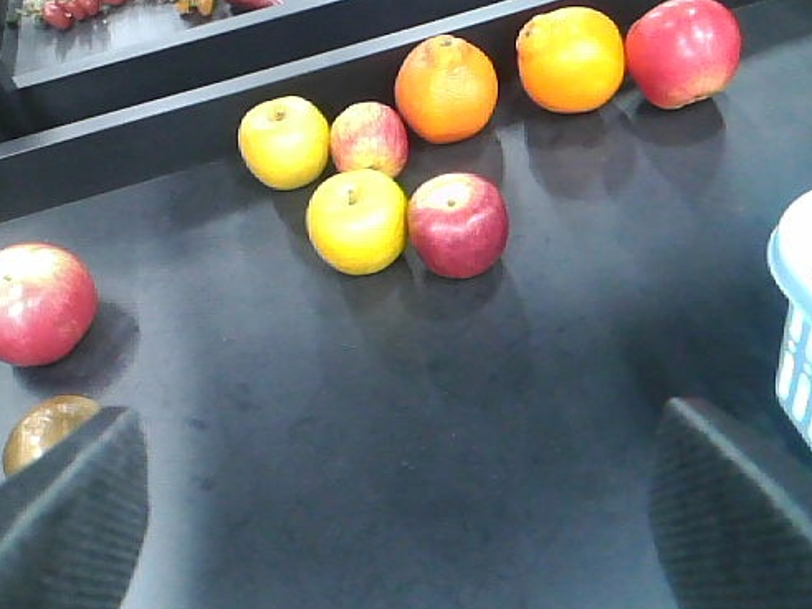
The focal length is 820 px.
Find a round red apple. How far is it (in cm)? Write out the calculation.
Location: (30, 297)
Opposite edges: (28, 244), (28, 364)
Size in pixels = 364 − 244 = 120 px
Actual size ≈ 9.0 cm
Depth = focal length × actual size / size in pixels = 820 × 9.0 / 120 = 61.5 cm
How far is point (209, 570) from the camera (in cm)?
51.4
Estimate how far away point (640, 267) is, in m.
0.627
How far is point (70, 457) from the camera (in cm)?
9.8
